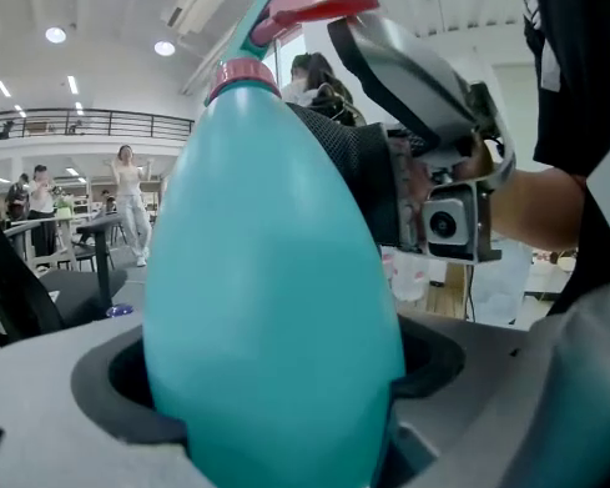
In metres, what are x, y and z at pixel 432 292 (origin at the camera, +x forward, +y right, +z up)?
(1.822, 1.323, -0.530)

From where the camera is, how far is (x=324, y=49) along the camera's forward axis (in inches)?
79.51

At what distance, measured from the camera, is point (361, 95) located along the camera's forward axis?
204.6 centimetres

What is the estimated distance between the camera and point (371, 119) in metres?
2.105

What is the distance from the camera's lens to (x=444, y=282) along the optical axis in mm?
1954

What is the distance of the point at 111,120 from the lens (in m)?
2.736

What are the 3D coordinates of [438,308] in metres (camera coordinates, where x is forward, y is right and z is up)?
(1.590, 1.238, -0.623)

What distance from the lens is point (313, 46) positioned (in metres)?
2.093

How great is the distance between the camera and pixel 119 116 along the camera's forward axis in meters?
2.851

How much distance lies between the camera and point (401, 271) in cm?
160.0

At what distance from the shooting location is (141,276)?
1.733 metres
